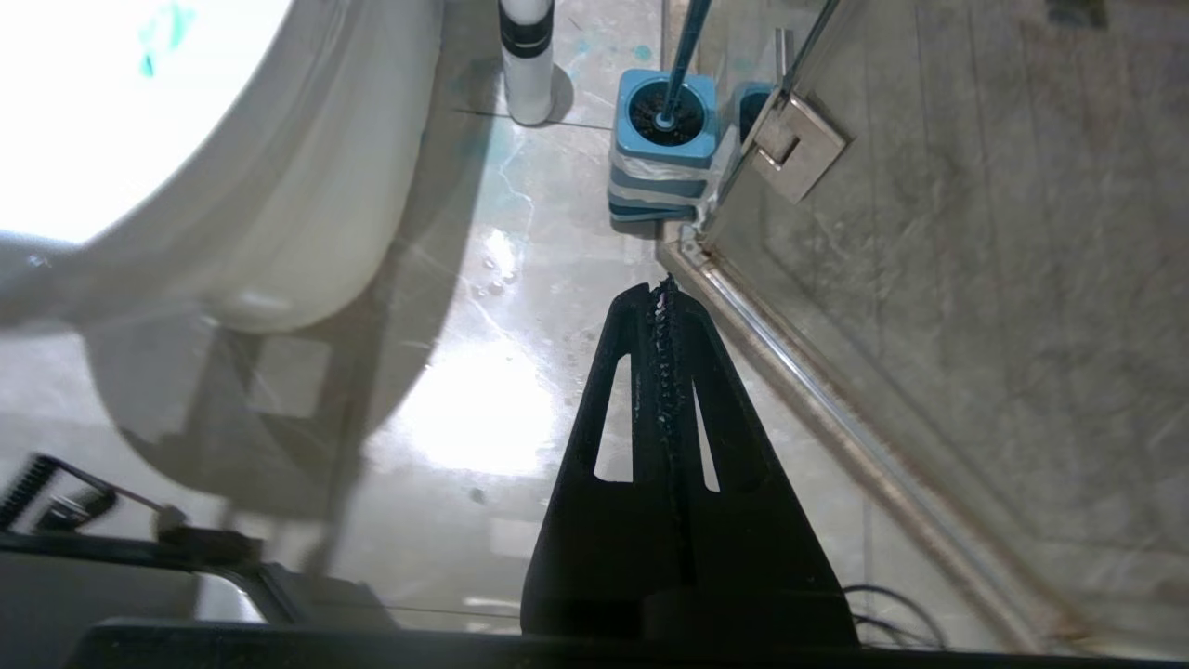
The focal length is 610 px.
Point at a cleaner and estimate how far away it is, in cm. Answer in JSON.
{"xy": [526, 65], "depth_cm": 66.8}
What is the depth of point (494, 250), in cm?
72.7
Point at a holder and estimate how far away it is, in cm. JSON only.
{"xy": [662, 157], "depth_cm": 59.8}
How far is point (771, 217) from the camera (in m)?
0.552
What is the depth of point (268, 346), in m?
0.673
